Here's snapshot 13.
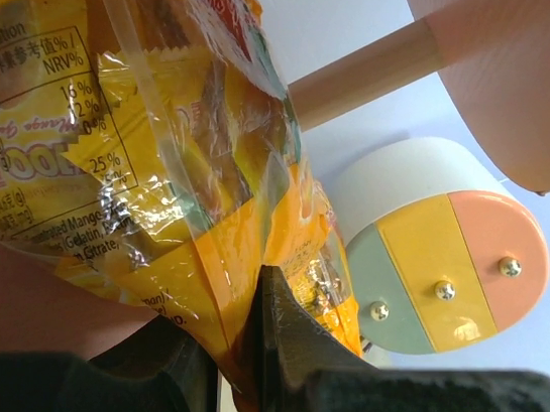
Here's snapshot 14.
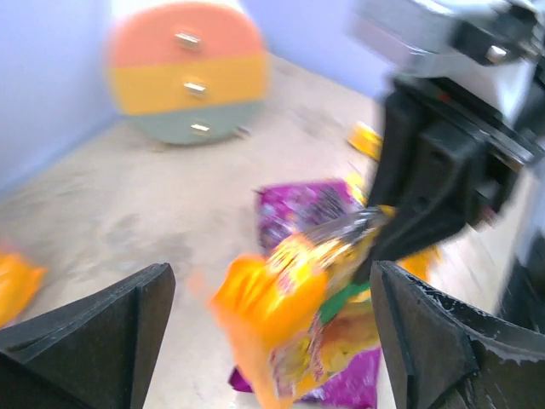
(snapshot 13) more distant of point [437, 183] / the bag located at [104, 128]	point [437, 183]
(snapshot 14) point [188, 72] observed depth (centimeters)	53.1
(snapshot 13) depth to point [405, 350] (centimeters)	55.9
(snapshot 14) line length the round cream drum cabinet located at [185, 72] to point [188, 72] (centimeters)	0.5
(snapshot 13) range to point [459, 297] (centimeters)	51.0
